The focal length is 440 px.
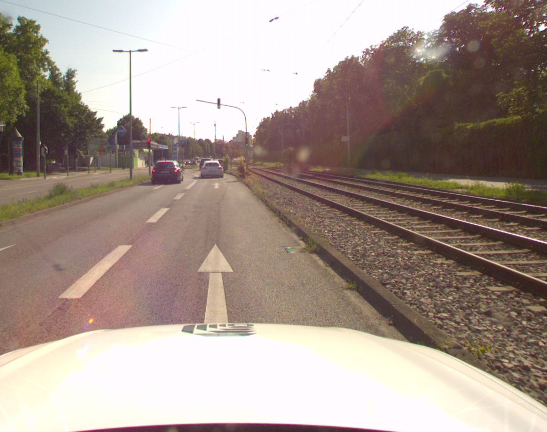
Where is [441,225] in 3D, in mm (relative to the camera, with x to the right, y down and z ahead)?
(3584, 146, 10441)

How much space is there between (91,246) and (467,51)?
139 ft

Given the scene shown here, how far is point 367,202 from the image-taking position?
15224 mm

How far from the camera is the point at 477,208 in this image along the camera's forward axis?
13862 millimetres

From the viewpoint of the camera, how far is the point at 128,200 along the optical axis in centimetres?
1685

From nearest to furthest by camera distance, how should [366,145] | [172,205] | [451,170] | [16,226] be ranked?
[16,226]
[172,205]
[451,170]
[366,145]

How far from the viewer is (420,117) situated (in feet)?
104

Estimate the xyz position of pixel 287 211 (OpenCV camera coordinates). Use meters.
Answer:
(0.30, -0.16, 12.90)

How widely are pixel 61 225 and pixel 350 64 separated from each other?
3919 centimetres

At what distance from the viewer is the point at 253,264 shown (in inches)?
269

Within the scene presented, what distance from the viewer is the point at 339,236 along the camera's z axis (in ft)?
28.8

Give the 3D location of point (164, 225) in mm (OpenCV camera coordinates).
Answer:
(-2704, 226, 10570)

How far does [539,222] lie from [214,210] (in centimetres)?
810

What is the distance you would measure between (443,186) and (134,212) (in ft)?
42.2

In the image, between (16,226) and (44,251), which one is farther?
(16,226)

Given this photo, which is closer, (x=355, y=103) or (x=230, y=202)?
(x=230, y=202)

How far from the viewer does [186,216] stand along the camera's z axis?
39.7 ft

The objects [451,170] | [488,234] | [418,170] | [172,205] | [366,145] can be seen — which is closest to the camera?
[488,234]

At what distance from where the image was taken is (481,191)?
16668mm

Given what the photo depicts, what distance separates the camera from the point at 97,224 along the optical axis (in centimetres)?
1059

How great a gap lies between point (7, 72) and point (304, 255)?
159 ft

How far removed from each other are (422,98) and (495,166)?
9629mm
